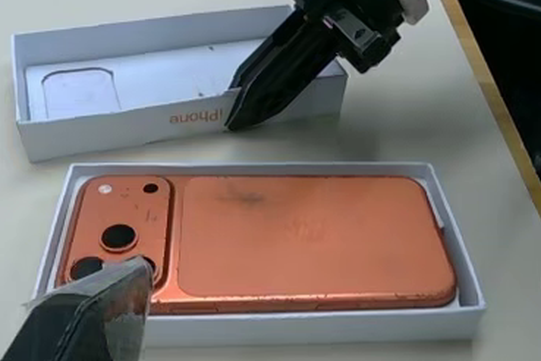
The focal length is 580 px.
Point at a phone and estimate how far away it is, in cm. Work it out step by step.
Position in the image: (229, 242)
Edge pixels: (65, 243), (445, 246)
Apparent span = sqrt((445 - 65)^2 + (246 - 243)^2) = 380 px
Real span ≈ 16.1 cm
Distance = focal length * real span / apparent span = 580 * 16.1 / 380 = 24.6 cm
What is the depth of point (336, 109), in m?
0.339
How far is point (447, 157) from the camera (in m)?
0.318
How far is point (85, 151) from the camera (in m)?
0.295
